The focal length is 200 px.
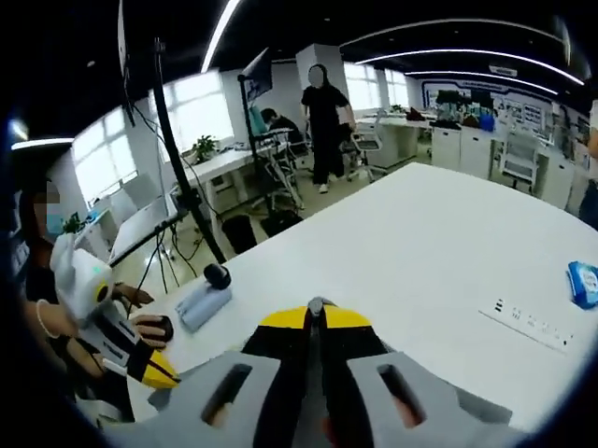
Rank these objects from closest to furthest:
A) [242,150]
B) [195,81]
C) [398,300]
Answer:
[398,300], [242,150], [195,81]

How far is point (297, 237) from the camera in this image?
46.7 centimetres

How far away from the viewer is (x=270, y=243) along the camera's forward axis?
464 mm

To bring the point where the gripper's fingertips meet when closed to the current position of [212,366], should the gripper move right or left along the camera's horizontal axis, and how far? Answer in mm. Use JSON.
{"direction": "left", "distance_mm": 43}

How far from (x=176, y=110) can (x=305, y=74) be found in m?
2.927

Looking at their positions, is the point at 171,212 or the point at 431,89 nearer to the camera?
the point at 171,212

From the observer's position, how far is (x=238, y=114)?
12.284ft

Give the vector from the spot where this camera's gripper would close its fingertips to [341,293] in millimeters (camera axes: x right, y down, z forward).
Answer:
(41, 67, 175)

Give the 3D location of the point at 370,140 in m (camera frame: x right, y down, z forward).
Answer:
(0.910, -1.164, 2.694)

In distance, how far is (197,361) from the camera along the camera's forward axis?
0.691 ft

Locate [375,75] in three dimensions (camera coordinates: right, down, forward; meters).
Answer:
(2.023, -4.420, 4.668)

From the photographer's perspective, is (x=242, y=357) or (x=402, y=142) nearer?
(x=242, y=357)

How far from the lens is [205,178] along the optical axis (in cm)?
164.5

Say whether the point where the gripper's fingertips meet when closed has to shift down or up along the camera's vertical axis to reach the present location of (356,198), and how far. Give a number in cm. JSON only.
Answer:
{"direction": "up", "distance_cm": 11.6}

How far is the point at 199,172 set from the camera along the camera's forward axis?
180.1cm

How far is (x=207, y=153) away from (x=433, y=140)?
10.058 feet

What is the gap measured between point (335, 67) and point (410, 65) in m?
3.148

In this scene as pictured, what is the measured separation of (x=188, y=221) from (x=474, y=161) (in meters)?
4.023

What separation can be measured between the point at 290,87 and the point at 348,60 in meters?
2.067

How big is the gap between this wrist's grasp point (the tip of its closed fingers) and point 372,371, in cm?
8.3

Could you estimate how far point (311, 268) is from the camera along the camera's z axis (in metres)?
0.368

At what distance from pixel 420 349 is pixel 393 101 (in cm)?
710.1

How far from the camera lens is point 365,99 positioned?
479.8 centimetres

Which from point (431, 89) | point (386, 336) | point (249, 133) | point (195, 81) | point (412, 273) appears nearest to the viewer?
point (386, 336)

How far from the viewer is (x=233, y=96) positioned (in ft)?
11.589

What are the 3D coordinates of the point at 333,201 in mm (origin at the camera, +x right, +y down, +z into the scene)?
(277, -202, 2304)
